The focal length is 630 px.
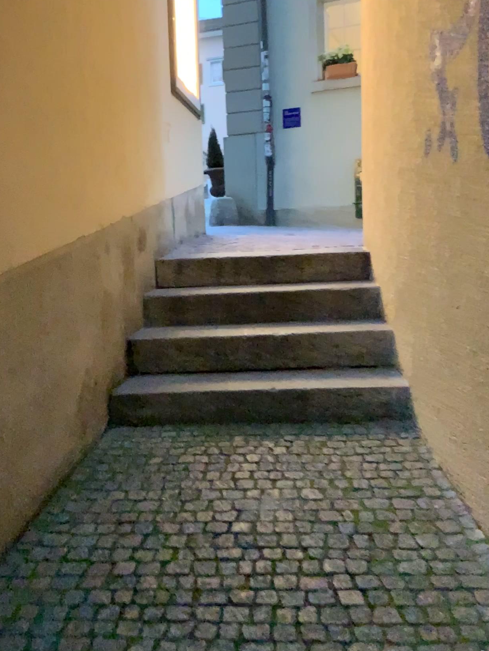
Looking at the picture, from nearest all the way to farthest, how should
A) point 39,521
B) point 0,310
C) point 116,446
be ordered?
point 0,310 → point 39,521 → point 116,446

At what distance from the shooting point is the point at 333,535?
1864 mm

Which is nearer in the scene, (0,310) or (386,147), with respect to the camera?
(0,310)

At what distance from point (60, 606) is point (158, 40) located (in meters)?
3.15

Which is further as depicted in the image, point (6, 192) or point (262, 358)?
point (262, 358)

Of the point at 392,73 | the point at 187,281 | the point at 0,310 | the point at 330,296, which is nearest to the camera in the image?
the point at 0,310

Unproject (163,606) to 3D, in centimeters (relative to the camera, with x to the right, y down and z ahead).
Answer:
(-20, 69, 157)

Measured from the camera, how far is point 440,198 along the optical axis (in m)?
2.15

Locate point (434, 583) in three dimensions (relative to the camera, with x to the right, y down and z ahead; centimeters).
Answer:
(47, 64, 162)

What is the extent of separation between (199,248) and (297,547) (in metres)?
2.51

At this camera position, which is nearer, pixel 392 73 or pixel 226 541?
pixel 226 541

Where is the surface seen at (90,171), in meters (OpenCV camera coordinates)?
(-0.62, -0.62, 2.49)

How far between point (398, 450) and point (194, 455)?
78 cm

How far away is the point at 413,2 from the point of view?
249 cm

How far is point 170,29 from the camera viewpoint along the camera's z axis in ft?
13.0

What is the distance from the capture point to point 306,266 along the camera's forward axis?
3654mm

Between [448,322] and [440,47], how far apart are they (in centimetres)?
90

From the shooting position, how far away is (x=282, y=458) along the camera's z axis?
2.41 metres

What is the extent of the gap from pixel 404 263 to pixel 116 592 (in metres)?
1.83

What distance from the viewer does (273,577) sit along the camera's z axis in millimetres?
1673

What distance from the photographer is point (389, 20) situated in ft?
8.80

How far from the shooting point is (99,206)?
8.59 ft

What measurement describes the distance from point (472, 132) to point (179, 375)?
173cm
